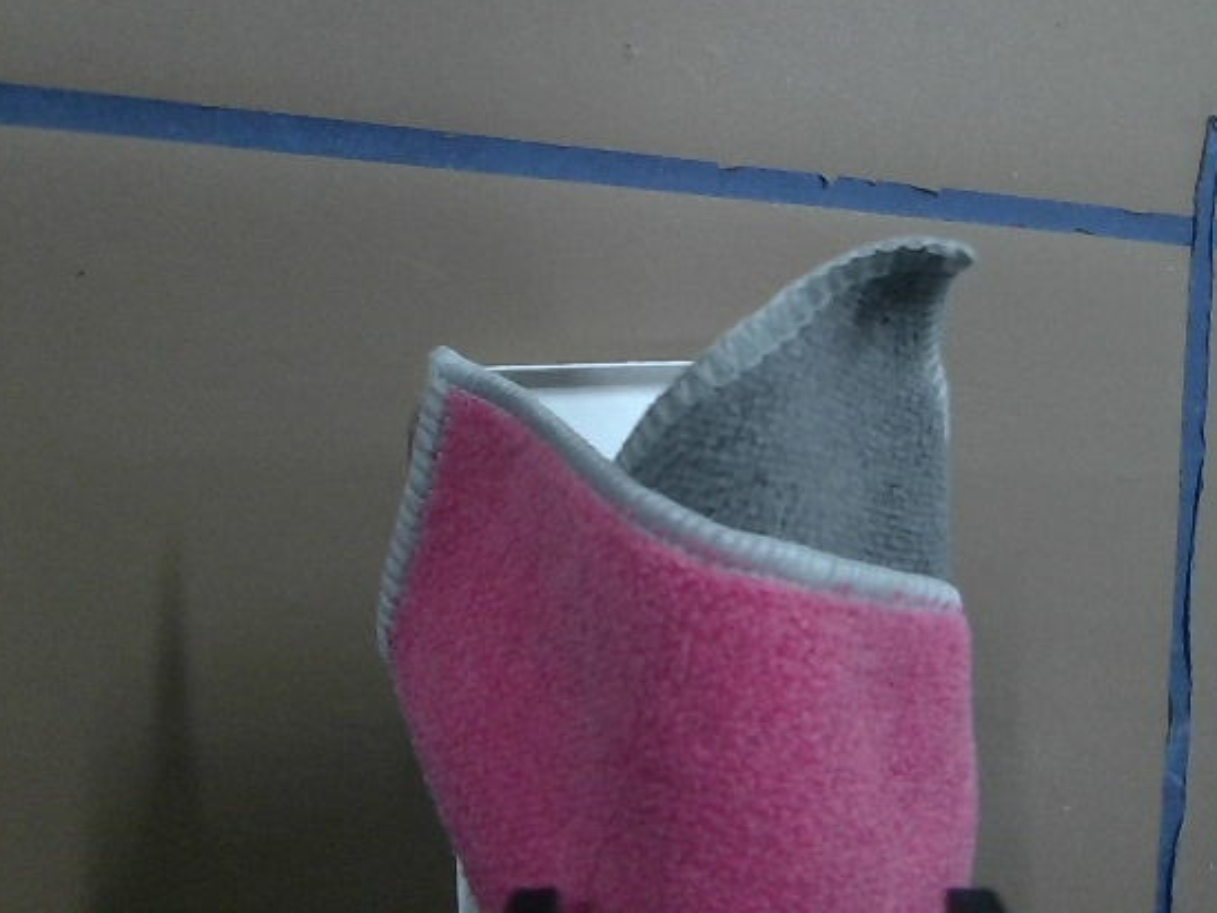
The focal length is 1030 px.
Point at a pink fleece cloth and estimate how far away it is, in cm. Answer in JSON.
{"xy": [659, 730], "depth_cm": 14.7}
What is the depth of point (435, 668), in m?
0.181
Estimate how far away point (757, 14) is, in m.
0.296
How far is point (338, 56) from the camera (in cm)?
26.5
